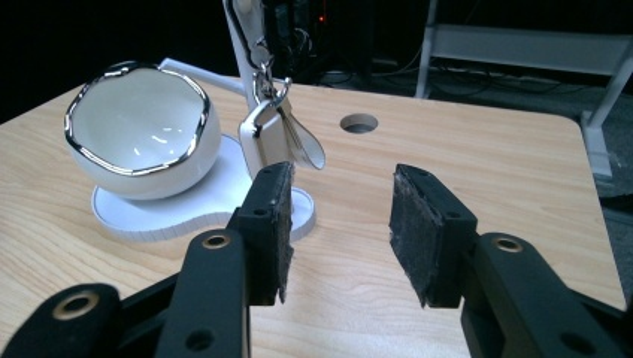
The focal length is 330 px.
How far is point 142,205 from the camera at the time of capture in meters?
0.325

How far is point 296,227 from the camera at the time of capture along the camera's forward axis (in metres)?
0.283

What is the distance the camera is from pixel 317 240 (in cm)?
28.8

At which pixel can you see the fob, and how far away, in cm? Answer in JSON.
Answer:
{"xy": [272, 137], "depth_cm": 21.5}

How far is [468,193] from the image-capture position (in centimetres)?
31.5

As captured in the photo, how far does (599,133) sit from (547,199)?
1.436 meters

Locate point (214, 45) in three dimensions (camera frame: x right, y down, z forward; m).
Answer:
(-0.510, -0.669, 1.623)

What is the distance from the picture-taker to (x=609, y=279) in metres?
0.238

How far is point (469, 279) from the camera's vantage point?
0.238 ft

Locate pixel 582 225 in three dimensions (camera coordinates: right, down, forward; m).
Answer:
(0.228, 0.040, 0.275)

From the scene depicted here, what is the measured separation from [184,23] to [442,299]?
1680mm

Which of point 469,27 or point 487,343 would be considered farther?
point 469,27

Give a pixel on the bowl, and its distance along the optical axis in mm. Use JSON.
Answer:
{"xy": [141, 126], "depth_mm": 345}

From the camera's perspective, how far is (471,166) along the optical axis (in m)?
0.344

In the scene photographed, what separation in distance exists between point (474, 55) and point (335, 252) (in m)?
1.505

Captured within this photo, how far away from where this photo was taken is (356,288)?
0.250 meters

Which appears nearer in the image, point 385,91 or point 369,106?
point 369,106

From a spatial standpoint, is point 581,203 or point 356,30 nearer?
point 581,203

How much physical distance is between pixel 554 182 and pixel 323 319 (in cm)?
26.2
